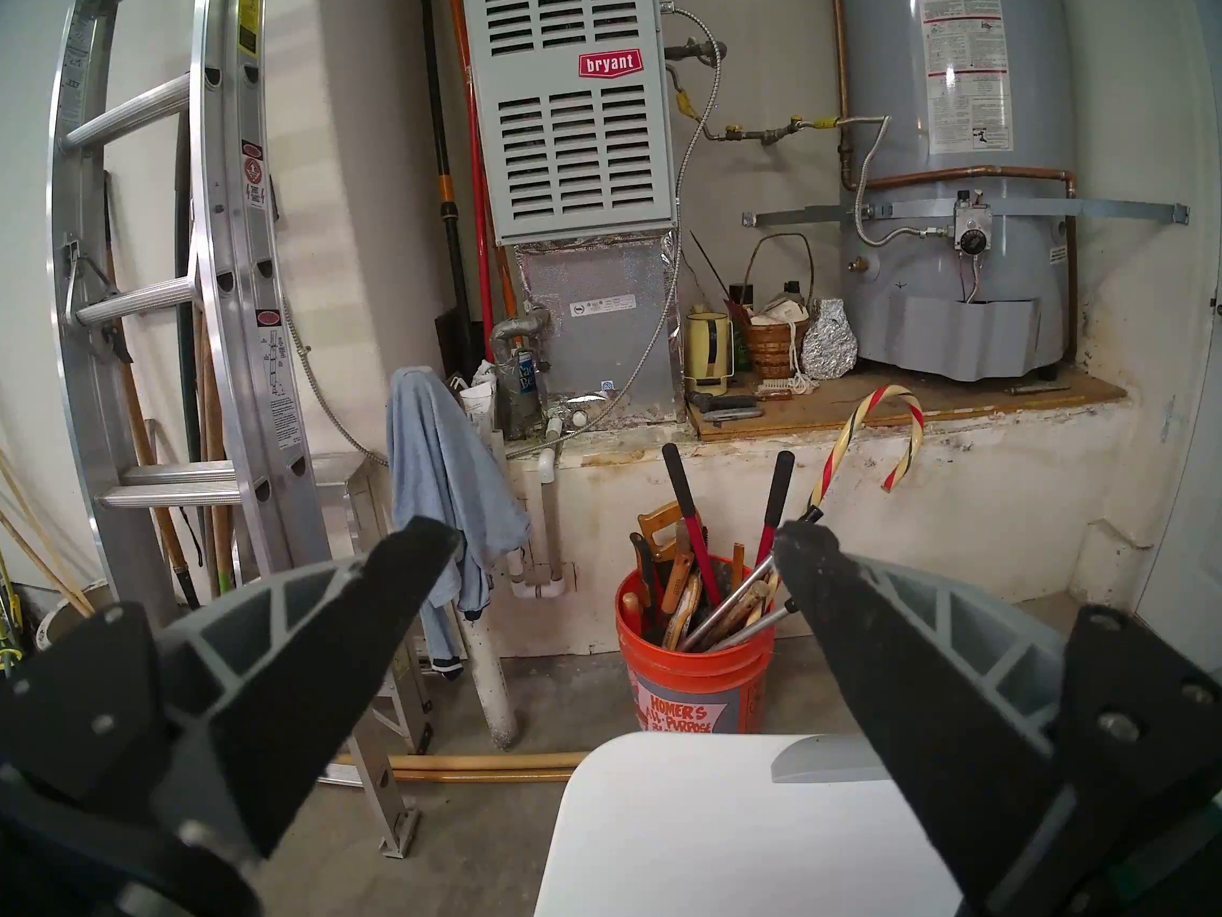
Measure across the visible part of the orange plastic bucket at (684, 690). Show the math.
Actual size ≈ 27.1 cm
Edge pixels: (619, 646), (764, 674)
Apparent size = √((764 − 619)² + (674 − 646)²) = 148 px
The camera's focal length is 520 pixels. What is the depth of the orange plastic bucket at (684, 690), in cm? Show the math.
Distance = focal length × actual size ÷ apparent size = 520 × 27.1 ÷ 148 = 95.2 cm
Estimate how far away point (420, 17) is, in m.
1.32
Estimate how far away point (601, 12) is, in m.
0.85
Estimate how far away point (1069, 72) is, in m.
0.99
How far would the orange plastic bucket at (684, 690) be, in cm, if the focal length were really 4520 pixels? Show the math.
Distance = focal length × actual size ÷ apparent size = 4520 × 27.1 ÷ 148 = 827.6 cm
